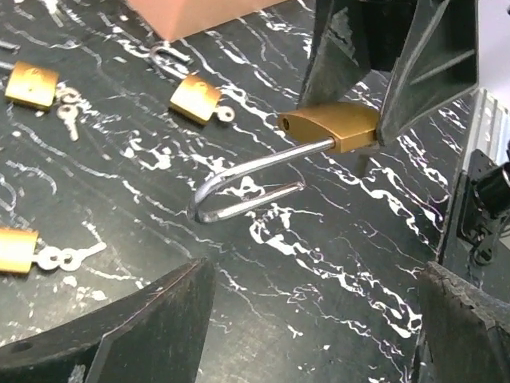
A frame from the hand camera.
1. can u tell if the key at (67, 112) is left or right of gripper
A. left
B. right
A
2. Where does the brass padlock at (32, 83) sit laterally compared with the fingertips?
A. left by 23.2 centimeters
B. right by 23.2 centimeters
A
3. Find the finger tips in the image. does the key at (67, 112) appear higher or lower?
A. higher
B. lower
A
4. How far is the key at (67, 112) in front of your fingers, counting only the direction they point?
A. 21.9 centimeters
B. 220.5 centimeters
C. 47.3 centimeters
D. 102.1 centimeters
A
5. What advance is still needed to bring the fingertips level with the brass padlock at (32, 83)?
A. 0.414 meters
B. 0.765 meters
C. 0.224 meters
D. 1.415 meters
C
